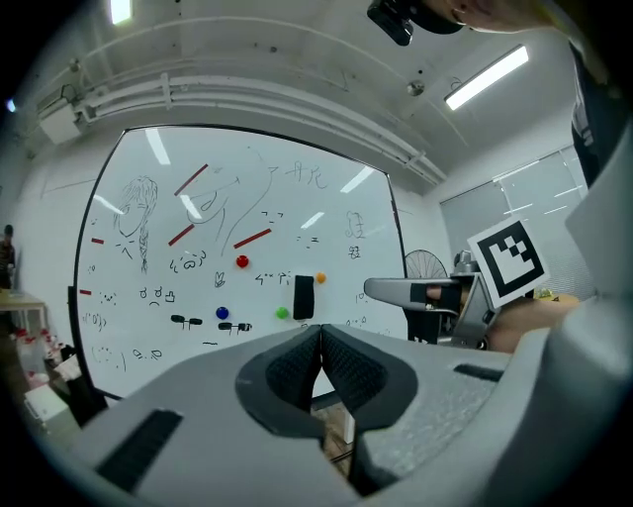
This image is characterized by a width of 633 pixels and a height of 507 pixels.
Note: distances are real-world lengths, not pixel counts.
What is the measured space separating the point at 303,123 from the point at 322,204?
1.414 metres

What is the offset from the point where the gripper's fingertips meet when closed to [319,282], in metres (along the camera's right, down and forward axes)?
(0.000, 0.036, 0.314)

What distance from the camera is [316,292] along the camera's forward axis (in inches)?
16.45

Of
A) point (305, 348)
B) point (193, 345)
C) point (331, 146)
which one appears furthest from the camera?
point (331, 146)

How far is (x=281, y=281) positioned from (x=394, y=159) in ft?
7.348

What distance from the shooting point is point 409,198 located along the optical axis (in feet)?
7.561

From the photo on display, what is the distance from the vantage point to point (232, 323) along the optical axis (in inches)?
12.38

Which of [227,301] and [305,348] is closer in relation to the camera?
[305,348]

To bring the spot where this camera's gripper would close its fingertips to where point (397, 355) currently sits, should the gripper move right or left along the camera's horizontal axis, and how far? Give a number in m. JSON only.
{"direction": "right", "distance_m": 0.029}

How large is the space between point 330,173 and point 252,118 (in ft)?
5.205

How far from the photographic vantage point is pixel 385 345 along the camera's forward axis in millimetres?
68

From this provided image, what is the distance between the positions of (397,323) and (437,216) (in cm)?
268.6

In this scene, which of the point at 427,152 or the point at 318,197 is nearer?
the point at 318,197

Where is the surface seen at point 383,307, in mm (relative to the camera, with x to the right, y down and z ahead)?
(246, 208, 511)

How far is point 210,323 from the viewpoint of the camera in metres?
0.292

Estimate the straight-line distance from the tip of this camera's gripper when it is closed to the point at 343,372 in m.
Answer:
0.041

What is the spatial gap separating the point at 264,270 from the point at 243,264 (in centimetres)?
5.5

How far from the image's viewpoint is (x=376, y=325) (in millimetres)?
483

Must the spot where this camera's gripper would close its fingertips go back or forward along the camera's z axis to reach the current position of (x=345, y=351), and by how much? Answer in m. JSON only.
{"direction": "back", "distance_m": 0.033}

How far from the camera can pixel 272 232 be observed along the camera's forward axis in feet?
1.309

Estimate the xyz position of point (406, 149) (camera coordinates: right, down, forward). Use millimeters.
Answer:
(1167, -1337, 1540)

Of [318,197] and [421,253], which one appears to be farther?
[421,253]

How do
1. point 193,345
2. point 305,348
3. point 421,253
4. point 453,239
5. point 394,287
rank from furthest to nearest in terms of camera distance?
point 453,239 > point 421,253 > point 193,345 > point 394,287 > point 305,348

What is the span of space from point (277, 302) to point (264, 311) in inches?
1.57

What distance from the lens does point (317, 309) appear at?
1.345 ft

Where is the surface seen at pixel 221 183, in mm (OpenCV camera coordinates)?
(-273, -194, 360)

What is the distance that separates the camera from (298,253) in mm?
419
